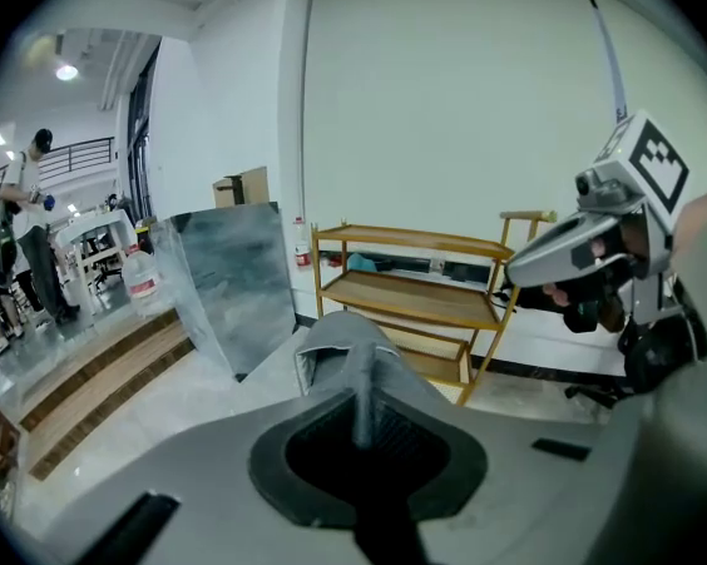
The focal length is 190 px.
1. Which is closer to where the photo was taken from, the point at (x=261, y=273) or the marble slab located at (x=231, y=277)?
the marble slab located at (x=231, y=277)
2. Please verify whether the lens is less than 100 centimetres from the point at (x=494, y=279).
yes
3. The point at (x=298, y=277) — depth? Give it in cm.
113.7 centimetres
